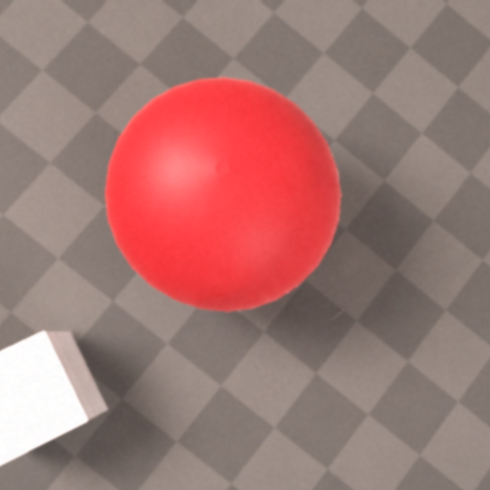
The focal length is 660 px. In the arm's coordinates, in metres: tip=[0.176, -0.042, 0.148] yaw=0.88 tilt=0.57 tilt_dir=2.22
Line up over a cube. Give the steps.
Cube: at (27, 395)
Going straight down, the gripper lands at: (260, 382)
Offset right in the image: about -0.073 m
Offset up in the image: about -0.001 m
Image right, in the arm's axes = (cos(yaw), sin(yaw)) = (cos(0.88), sin(0.88)) = (0.637, 0.771)
Image up, in the arm's axes = (-sin(yaw), cos(yaw)) = (-0.771, 0.637)
Move = offset right * image right + offset up * image up = -0.073 * (0.637, 0.771) + (-0.001) * (-0.771, 0.637) = (-0.046, -0.057) m
Goal = tip + move = (0.176, -0.042) + (-0.046, -0.057) = (0.130, -0.099) m
Distance to move = sqrt((-0.046)^2 + (-0.057)^2) = 0.073 m
Lined up before the move (within 0.02 m)? 0.073 >= 0.02, so no
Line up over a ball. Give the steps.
Ball: at (222, 194)
Going straight down, the gripper lands at: (260, 382)
Offset right in the image: about -0.012 m
Offset up in the image: about 0.056 m
Image right, in the arm's axes = (cos(yaw), sin(yaw)) = (cos(0.88), sin(0.88)) = (0.637, 0.771)
Image up, in the arm's axes = (-sin(yaw), cos(yaw)) = (-0.771, 0.637)
Move = offset right * image right + offset up * image up = -0.012 * (0.637, 0.771) + 0.056 * (-0.771, 0.637) = (-0.051, 0.026) m
Goal = tip + move = (0.176, -0.042) + (-0.051, 0.026) = (0.125, -0.016) m
Distance to move = sqrt((-0.051)^2 + 0.026^2) = 0.057 m
Lined up before the move (within 0.02 m)? 0.057 >= 0.02, so no
